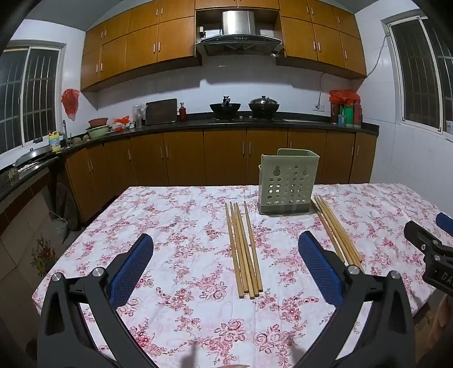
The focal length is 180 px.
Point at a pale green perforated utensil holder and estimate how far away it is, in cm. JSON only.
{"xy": [287, 185], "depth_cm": 37.5}
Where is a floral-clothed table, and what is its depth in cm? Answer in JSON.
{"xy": [175, 283], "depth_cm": 22.9}
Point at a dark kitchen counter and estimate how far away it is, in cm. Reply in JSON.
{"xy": [255, 121], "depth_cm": 151.3}
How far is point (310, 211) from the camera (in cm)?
40.3
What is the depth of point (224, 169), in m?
1.611
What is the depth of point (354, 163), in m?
1.522
